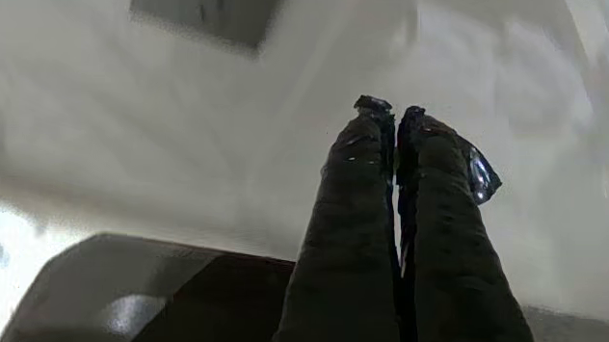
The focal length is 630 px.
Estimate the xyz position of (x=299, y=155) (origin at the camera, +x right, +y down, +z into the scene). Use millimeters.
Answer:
(-3, -12, 506)

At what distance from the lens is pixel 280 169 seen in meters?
0.518

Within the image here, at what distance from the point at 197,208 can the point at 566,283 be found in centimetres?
42.1

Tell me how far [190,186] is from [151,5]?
18.1cm

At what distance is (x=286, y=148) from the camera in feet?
1.639

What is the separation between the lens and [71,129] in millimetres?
479

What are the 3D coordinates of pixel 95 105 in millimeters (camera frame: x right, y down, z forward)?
(-151, -47, 460)

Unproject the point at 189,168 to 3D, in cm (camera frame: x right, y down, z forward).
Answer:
(-9.3, -0.2, 51.6)

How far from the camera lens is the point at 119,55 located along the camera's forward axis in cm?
42.7

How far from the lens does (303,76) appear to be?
444 millimetres

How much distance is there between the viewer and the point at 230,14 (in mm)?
402

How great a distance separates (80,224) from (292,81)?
0.835ft

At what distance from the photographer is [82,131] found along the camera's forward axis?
0.481 metres

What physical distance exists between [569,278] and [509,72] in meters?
0.332

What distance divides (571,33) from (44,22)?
350 millimetres

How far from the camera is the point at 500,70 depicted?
44.2 centimetres

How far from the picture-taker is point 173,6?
15.62 inches

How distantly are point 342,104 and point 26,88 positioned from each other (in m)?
0.226
